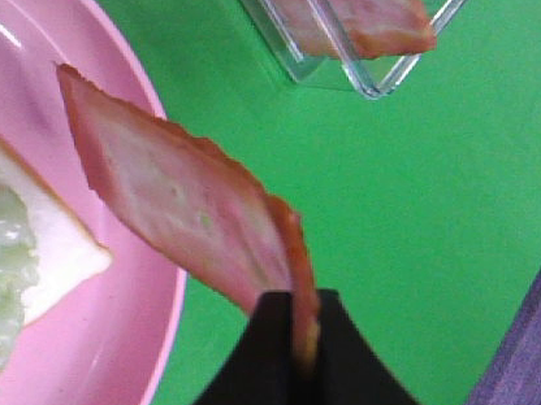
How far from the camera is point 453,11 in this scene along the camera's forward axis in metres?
0.273

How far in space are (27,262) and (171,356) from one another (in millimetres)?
86

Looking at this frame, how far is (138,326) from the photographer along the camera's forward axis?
0.728 feet

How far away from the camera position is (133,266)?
22.3cm

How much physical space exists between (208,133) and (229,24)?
0.046 m

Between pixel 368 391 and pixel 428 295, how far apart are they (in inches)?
11.53

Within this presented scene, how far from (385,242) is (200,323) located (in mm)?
118

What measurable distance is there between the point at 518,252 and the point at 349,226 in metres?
0.165

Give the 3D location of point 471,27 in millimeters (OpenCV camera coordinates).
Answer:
(119, -103, 371)

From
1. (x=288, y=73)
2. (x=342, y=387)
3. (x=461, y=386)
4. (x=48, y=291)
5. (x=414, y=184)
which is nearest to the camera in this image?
(x=342, y=387)

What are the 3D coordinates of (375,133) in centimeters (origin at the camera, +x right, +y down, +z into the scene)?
(5.4, -3.6, 32.6)

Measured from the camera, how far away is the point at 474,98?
0.378 metres

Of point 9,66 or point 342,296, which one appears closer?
point 9,66

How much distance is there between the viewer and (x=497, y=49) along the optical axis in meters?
0.391

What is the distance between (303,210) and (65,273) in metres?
0.126

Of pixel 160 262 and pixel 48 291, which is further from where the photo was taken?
pixel 160 262

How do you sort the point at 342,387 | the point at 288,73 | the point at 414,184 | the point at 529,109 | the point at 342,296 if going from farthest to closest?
the point at 529,109
the point at 414,184
the point at 342,296
the point at 288,73
the point at 342,387

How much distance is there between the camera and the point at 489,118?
1.282 feet

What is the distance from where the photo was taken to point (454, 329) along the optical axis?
15.12 inches

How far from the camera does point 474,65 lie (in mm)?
376

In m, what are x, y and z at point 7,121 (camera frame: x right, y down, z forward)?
(-0.081, -0.025, 0.201)

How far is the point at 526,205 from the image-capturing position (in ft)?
1.396

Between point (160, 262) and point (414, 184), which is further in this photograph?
point (414, 184)
